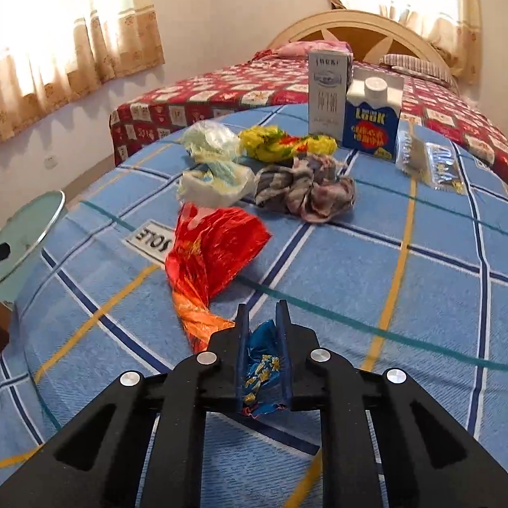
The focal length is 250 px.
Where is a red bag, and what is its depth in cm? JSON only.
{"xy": [213, 247], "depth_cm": 14.5}
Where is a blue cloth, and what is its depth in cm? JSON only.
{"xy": [469, 295], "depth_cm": 13.4}
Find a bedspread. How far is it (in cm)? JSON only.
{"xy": [193, 97], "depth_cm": 67.2}
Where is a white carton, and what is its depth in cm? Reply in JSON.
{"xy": [330, 68], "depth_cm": 25.6}
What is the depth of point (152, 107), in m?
0.76
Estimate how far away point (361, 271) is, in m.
0.16
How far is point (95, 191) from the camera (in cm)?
25.8
